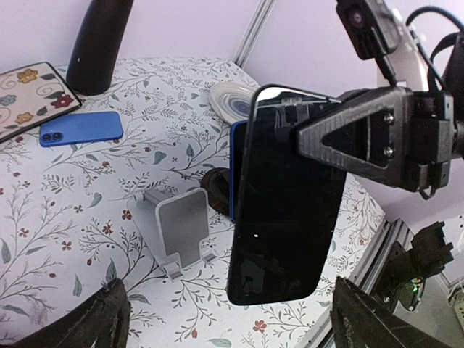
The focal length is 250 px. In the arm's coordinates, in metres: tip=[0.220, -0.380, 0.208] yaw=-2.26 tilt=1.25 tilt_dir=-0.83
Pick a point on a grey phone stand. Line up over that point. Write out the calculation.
Grey phone stand: pixel (181, 230)
Going straight down, the gripper lands at: (158, 334)
Offset right in the picture ~ 0.003 m
Offset up in the picture ~ 0.107 m
Picture right, in the arm's axes = (cos(yaw), sin(yaw)) = (cos(-2.26), sin(-2.26)) = (-0.636, -0.772)
Picture up, in the arm's axes = (-sin(yaw), cos(yaw)) = (0.772, -0.636)
Move = offset right * picture right + offset up * picture up = 0.003 * (-0.636, -0.772) + 0.107 * (0.772, -0.636) = (0.081, -0.070) m
Goal = tip + move = (0.220, -0.380) + (0.081, -0.070) = (0.301, -0.450) m
Distance to move = sqrt(0.081**2 + (-0.070)**2) = 0.107 m
Lined up before the move (within 0.02 m)? 0.107 >= 0.02, so no
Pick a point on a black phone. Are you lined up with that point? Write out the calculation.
Black phone: pixel (286, 217)
Going straight down, the gripper lands at: (158, 334)
Offset right in the picture ~ 0.040 m
Offset up in the picture ~ 0.054 m
Picture right, in the arm's axes = (cos(yaw), sin(yaw)) = (cos(-2.26), sin(-2.26)) = (-0.636, -0.772)
Picture up, in the arm's axes = (-sin(yaw), cos(yaw)) = (0.772, -0.636)
Move = offset right * picture right + offset up * picture up = 0.040 * (-0.636, -0.772) + 0.054 * (0.772, -0.636) = (0.016, -0.065) m
Goal = tip + move = (0.220, -0.380) + (0.016, -0.065) = (0.236, -0.445) m
Distance to move = sqrt(0.016**2 + (-0.065)**2) = 0.067 m
Lined up (within 0.02 m)? 0.067 >= 0.02, so no
